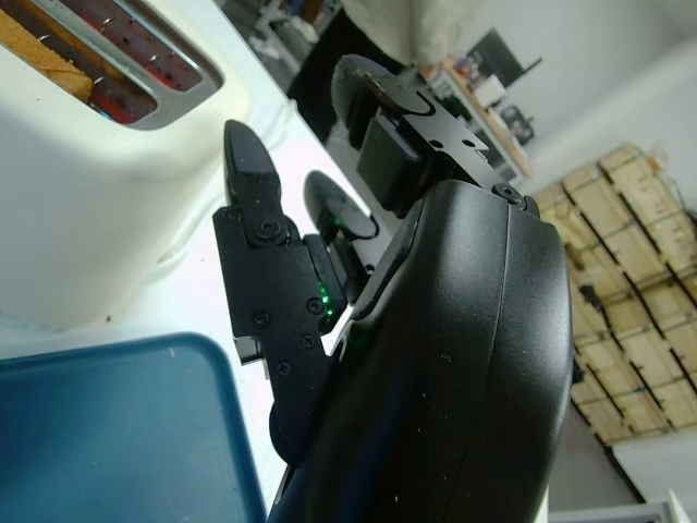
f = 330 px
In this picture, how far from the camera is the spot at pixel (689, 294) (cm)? About 207.7 cm.
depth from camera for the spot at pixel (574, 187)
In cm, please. 233.5 cm from the camera.
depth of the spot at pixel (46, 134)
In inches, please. It's 4.0 in away.
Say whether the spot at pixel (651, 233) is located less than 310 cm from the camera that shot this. yep
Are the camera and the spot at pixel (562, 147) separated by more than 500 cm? nope
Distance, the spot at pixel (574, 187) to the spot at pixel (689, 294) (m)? It comes to 0.997 m.
